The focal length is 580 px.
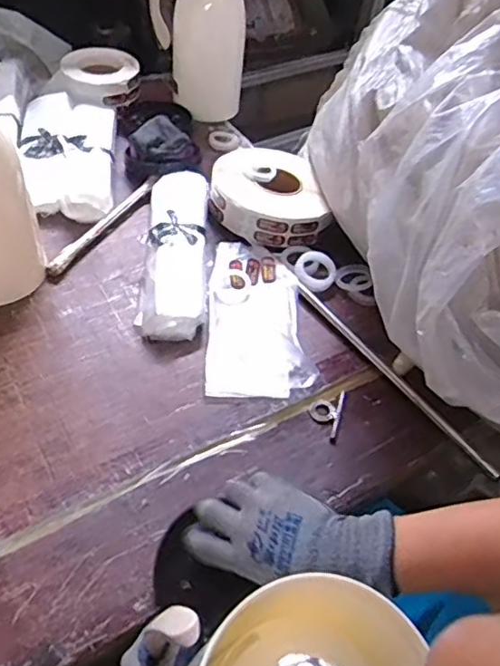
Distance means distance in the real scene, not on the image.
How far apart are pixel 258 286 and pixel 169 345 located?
172 millimetres

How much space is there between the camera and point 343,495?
0.630 meters

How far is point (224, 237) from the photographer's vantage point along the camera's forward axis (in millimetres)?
886

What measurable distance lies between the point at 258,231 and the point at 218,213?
73 mm

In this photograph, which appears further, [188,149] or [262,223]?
[188,149]

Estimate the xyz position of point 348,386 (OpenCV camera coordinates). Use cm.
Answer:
(12.3, 6.7, 73.1)

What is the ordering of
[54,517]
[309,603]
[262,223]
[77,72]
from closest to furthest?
[309,603]
[54,517]
[262,223]
[77,72]

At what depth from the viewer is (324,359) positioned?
0.753m

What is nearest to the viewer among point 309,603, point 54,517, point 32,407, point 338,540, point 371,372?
point 309,603

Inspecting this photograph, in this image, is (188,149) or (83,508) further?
(188,149)

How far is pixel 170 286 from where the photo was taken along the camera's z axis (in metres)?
0.775

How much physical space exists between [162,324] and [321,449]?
0.251m

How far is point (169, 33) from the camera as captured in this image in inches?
42.58

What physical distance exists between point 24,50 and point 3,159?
1639 millimetres

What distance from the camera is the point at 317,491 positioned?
63.3 centimetres

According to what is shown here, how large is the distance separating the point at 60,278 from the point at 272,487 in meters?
0.459

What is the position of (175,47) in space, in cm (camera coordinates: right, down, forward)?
(-14.1, -53.9, 109.8)

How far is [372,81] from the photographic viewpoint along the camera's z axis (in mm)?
790

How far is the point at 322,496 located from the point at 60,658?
292 millimetres

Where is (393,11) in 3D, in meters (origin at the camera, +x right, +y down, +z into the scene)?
(0.231, -0.516, 0.931)

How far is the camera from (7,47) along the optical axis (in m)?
1.970

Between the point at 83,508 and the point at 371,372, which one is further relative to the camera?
the point at 371,372

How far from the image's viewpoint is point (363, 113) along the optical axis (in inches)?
30.14
